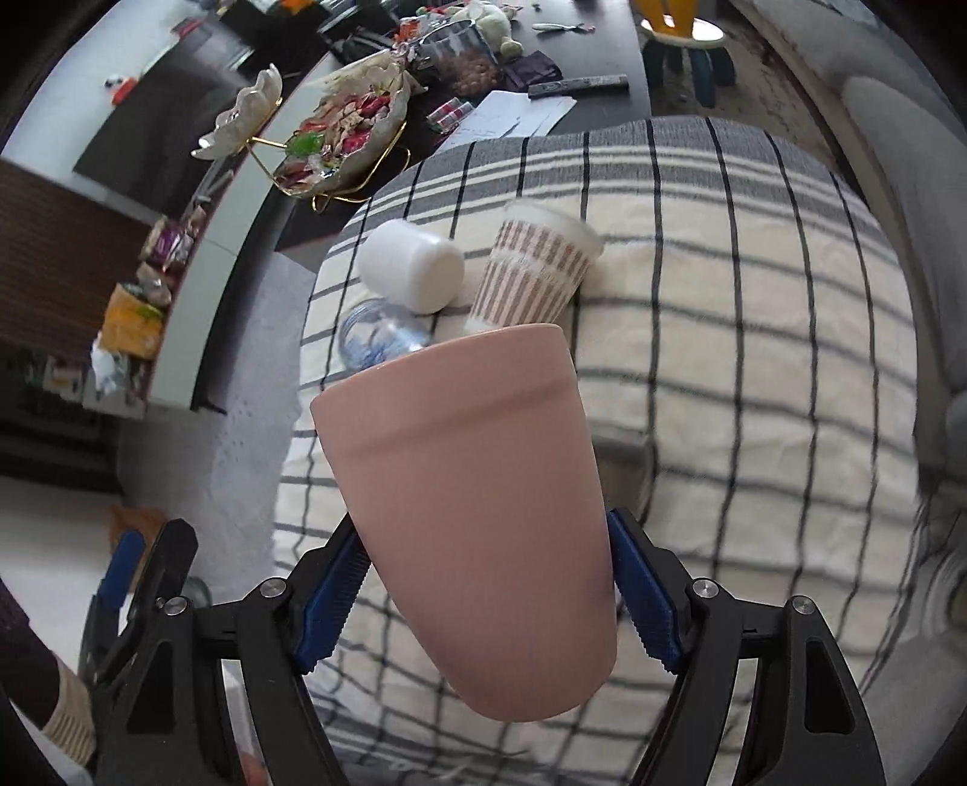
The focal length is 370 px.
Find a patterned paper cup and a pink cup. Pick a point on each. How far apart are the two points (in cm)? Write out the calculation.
Patterned paper cup: at (542, 255), depth ~ 20.7 cm
Pink cup: at (458, 448), depth ~ 7.4 cm
Difference in the image plane ~ 11.0 cm
Depth difference = 20.7 - 7.4 = 13.3 cm
Total distance = sqrt(difference in the image plane**2 + depth difference**2) = sqrt(11.0**2 + 13.3**2) = 17.3 cm
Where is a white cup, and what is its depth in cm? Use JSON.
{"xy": [411, 266], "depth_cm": 25.1}
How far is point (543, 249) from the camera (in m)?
0.206
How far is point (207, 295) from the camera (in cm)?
111.2
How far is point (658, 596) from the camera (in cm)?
6.8
